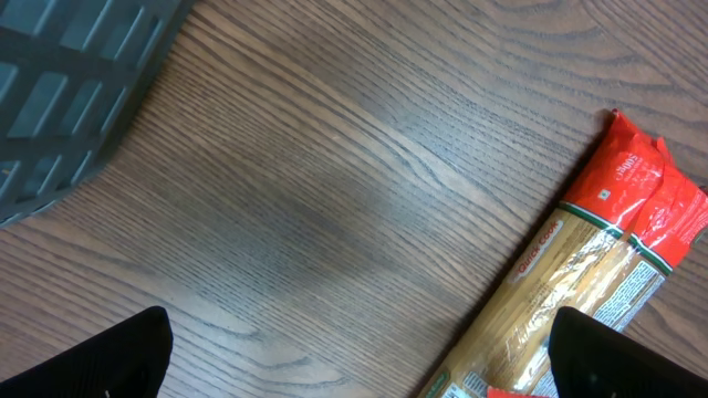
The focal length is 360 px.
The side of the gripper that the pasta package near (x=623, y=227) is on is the right.
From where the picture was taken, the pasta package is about 8 in away.
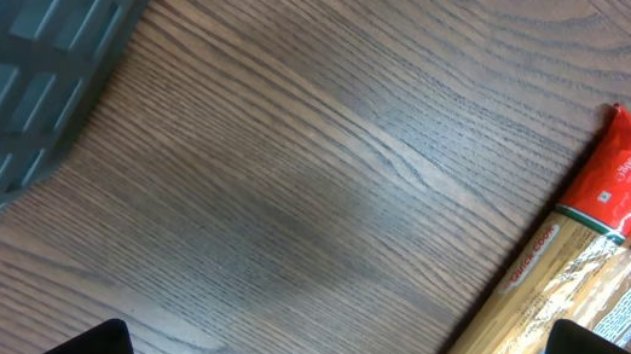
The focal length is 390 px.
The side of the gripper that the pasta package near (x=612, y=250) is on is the right.
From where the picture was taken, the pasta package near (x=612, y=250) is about 9 in away.
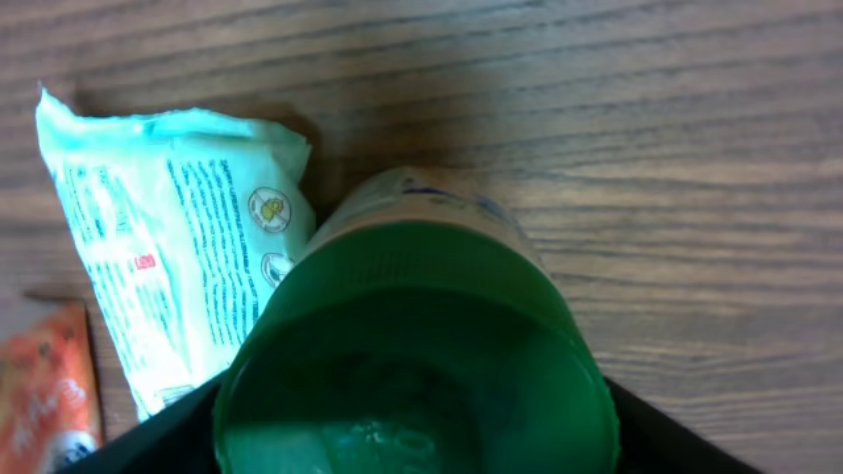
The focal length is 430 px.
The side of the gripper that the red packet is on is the left.
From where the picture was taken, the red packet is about 6 in away.
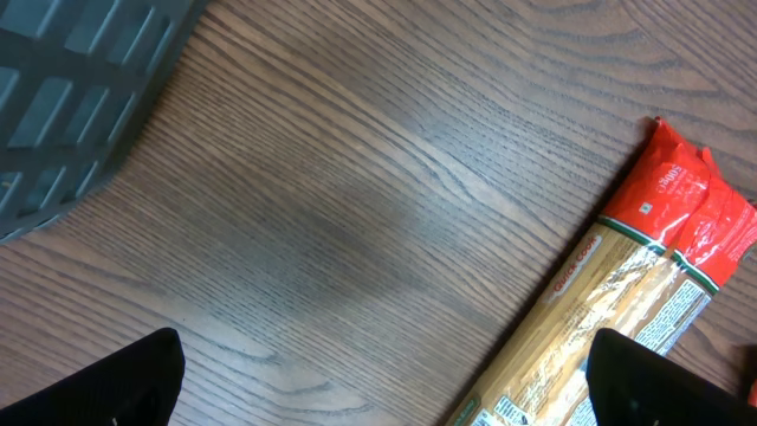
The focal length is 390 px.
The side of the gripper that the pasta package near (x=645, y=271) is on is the right.
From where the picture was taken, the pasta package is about 9 in away.
